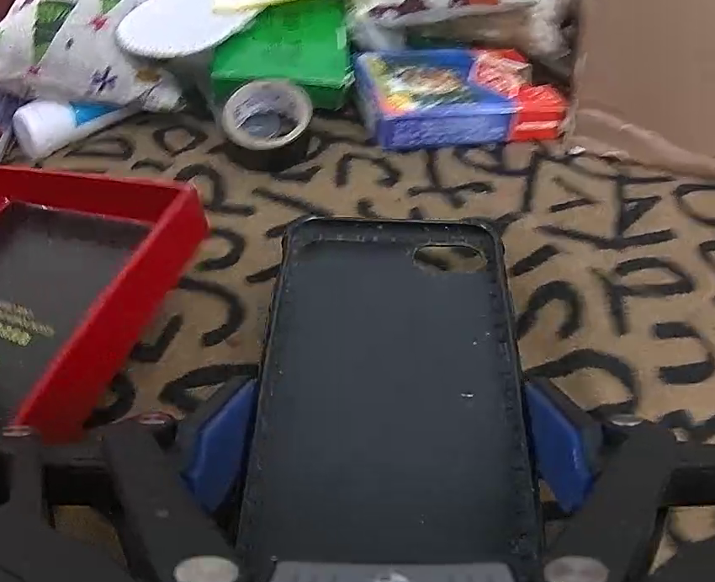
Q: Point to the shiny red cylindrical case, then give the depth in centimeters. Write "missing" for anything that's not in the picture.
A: missing
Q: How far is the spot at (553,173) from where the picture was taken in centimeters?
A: 26.0
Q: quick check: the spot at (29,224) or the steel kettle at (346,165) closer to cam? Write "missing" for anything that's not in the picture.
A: missing
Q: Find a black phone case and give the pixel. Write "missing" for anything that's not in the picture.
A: (383,365)
